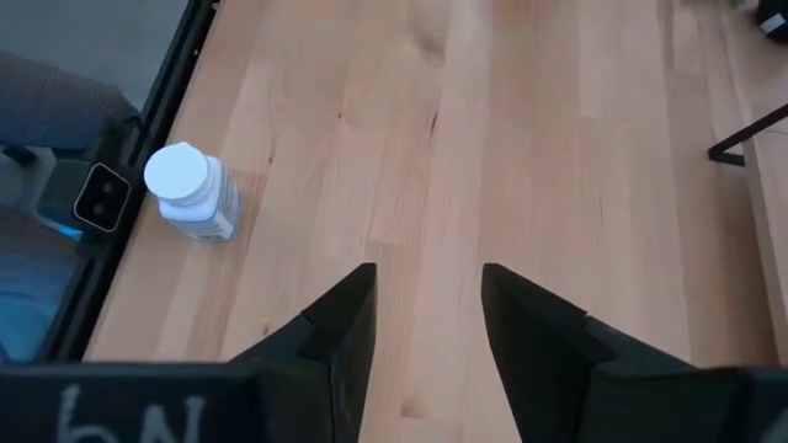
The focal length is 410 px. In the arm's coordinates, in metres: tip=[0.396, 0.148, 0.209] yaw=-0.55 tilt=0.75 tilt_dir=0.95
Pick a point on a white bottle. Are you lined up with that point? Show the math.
White bottle: pixel (191, 193)
Where the gripper would land if it went straight down: (387, 351)
Error right in the image: about -0.130 m
Error up in the image: about 0.088 m
Image right, in the arm's axes = (cos(yaw), sin(yaw)) = (cos(-0.55), sin(-0.55)) = (0.853, -0.523)
Image up, in the arm's axes = (-sin(yaw), cos(yaw)) = (0.523, 0.853)
Move = error right * image right + error up * image up = -0.130 * (0.853, -0.523) + 0.088 * (0.523, 0.853) = (-0.065, 0.143) m
Goal = tip + move = (0.396, 0.148) + (-0.065, 0.143) = (0.331, 0.291) m
Length of the move = sqrt((-0.065)^2 + 0.143^2) = 0.157 m
Lined up (within 0.02 m)? 0.157 >= 0.02, so no
